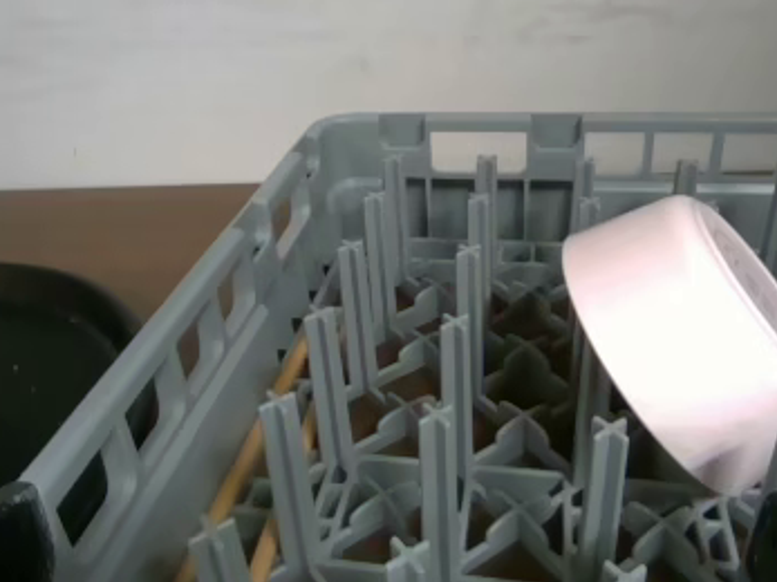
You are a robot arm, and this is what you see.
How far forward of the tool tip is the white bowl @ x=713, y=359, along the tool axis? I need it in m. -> 0.134 m
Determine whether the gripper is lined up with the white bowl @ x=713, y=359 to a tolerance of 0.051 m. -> No
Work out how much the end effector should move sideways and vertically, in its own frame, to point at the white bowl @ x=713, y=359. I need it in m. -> Right by 0.107 m / down by 0.060 m
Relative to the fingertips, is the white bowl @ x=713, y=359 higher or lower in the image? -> Higher
